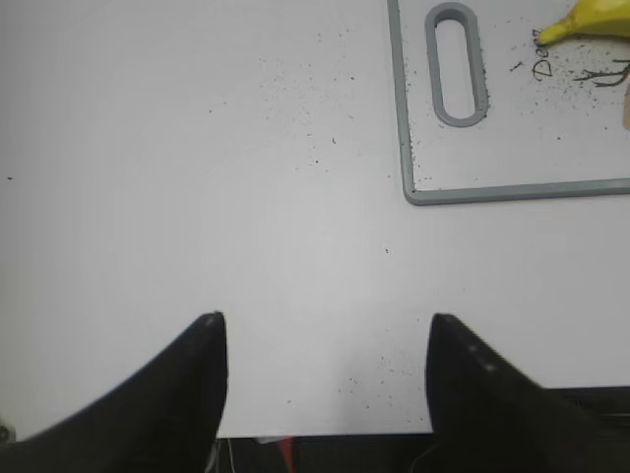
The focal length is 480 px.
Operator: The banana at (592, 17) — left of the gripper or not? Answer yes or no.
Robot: No
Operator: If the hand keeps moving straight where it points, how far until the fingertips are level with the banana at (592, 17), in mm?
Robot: 289 millimeters or so.
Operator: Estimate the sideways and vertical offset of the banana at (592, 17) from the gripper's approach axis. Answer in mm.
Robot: Shift 198 millimeters to the right and 88 millimeters up.
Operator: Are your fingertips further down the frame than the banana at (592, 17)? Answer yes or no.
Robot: Yes.
